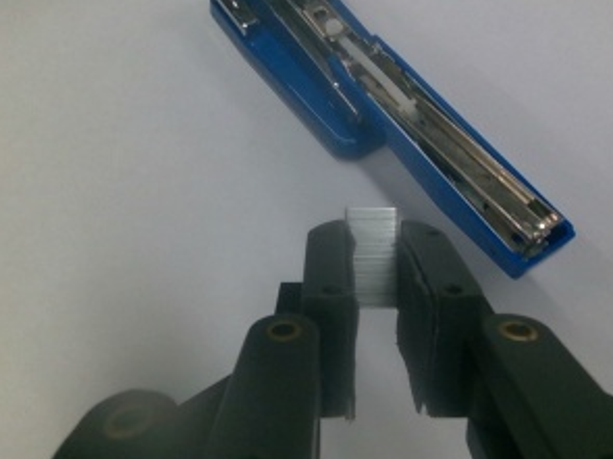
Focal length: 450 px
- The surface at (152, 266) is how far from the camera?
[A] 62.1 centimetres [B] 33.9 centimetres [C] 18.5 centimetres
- C
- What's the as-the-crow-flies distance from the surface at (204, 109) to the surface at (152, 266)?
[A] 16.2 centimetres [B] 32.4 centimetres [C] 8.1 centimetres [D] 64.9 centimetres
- C
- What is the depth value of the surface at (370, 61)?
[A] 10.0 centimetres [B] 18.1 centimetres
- B
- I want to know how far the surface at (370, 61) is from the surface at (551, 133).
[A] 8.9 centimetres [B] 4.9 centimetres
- A
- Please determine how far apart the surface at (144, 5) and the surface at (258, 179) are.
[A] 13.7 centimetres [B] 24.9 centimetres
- A
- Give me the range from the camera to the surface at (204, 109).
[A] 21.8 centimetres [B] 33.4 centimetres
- A
